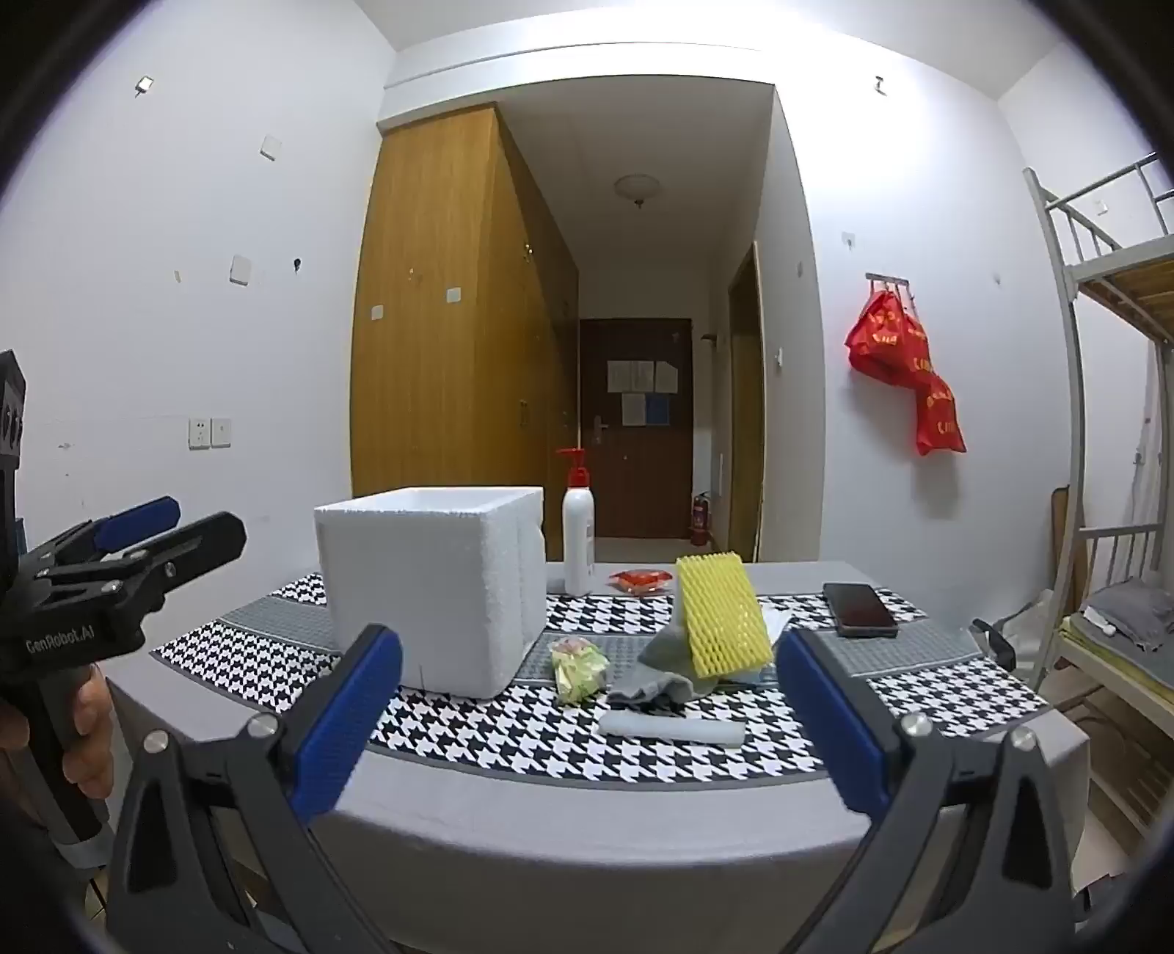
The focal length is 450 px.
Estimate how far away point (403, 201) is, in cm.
153.7
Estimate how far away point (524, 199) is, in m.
2.06
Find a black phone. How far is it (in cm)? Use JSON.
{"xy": [858, 610], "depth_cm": 46.8}
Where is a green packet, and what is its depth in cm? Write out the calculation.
Location: (580, 667)
Endpoints: (554, 673), (609, 664)
Span in pixels = √((609 − 554)² + (673 − 664)²) = 56 px
Physical span ≈ 4.7 cm
Depth = focal length × physical span ÷ span in pixels = 450 × 4.7 ÷ 56 = 37.8 cm
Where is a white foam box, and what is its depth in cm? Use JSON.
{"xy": [438, 564], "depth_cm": 34.0}
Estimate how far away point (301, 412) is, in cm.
138.1
